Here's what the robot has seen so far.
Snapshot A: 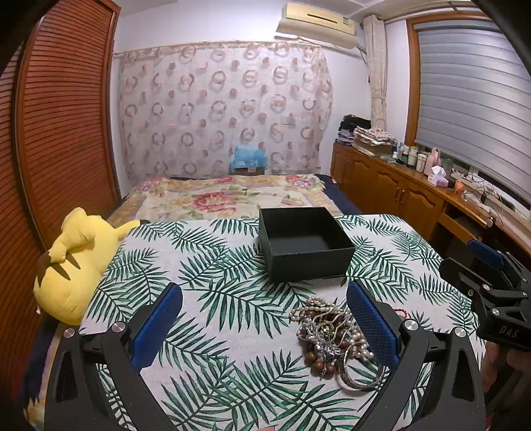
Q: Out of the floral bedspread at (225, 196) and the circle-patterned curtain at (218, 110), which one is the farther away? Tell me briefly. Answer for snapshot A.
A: The circle-patterned curtain, by depth.
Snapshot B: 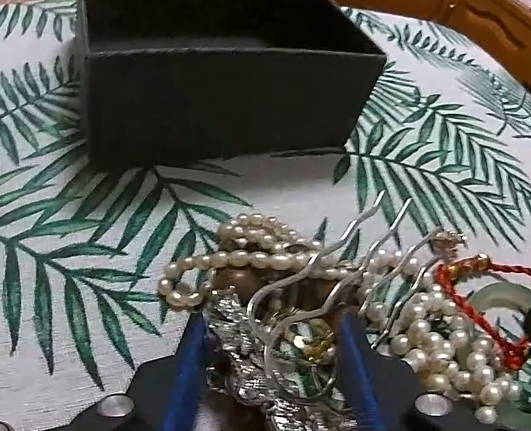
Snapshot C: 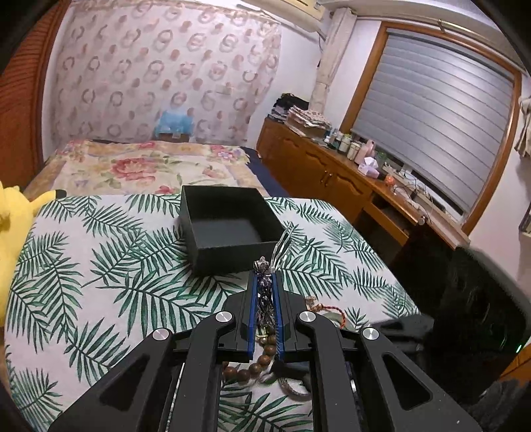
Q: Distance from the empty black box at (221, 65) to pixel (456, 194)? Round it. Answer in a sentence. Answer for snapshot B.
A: That's roughly 15 centimeters.
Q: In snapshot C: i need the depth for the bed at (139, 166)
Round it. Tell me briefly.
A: About 92 centimeters from the camera.
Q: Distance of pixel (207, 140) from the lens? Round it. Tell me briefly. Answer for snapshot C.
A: Estimated at 195 centimeters.
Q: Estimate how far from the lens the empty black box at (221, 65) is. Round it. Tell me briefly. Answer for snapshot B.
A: Close to 15 centimeters.
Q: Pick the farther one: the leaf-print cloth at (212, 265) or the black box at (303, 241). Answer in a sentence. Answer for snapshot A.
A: I'd go with the black box.
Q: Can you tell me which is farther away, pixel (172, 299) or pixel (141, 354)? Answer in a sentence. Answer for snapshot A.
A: I think pixel (172, 299).
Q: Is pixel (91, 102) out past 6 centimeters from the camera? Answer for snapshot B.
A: Yes
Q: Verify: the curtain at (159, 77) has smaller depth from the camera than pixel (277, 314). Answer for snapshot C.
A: No
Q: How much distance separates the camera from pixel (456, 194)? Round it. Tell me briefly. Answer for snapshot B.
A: 22 centimeters or so.
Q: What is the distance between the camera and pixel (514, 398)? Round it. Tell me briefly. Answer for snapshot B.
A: Approximately 13 centimeters.
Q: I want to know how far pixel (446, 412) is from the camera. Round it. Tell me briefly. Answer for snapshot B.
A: About 7 centimeters.
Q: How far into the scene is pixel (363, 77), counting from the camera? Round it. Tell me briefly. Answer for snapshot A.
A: Roughly 173 centimeters.
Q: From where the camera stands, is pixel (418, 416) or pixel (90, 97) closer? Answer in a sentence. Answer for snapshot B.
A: It looks like pixel (418, 416) is nearer.
